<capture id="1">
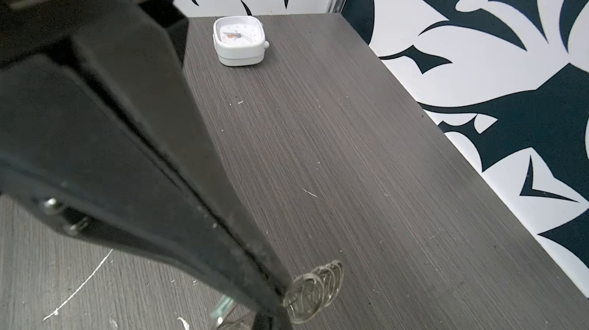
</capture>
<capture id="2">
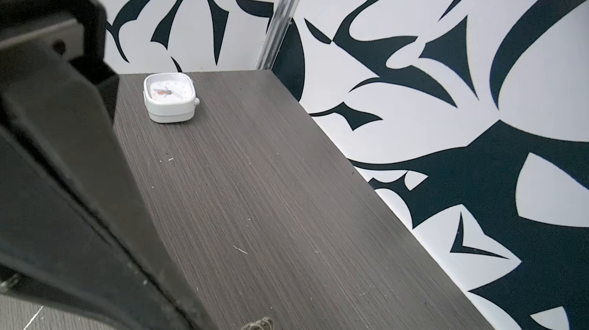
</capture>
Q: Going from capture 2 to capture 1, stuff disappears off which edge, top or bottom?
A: top
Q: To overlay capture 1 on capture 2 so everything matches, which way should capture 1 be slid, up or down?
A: down
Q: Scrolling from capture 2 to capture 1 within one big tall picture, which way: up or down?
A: down
